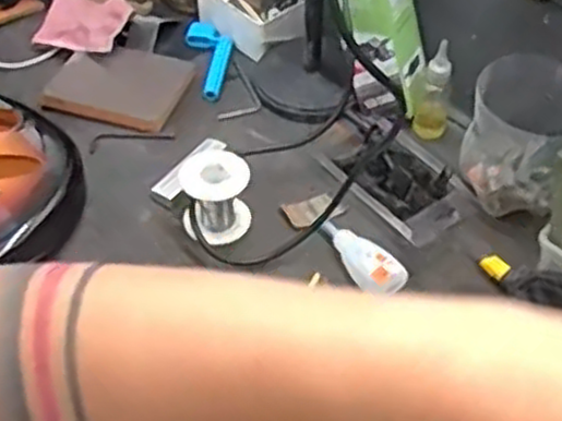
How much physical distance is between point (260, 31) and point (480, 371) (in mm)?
576

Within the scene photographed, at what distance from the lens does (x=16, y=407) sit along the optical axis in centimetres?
33.7

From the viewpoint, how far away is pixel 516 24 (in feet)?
2.16

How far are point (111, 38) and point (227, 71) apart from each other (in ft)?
0.39

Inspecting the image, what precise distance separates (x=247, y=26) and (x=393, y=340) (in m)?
0.57

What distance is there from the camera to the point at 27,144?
680mm

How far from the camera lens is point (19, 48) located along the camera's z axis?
0.82 meters

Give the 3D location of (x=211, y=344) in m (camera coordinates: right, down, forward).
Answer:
(-0.027, 0.050, 0.313)

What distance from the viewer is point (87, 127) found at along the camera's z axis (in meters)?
0.75

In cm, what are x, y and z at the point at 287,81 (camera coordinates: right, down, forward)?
(0.6, -12.8, 78.9)

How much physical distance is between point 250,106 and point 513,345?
523mm

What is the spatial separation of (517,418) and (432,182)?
430mm

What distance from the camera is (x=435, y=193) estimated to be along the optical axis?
68.2 centimetres

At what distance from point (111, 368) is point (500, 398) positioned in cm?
14.5

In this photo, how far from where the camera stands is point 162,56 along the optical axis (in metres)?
0.81

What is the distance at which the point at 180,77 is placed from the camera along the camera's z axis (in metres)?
0.79

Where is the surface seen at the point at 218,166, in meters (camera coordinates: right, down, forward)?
(-0.049, -0.036, 0.638)

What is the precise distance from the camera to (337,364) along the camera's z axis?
0.986 feet
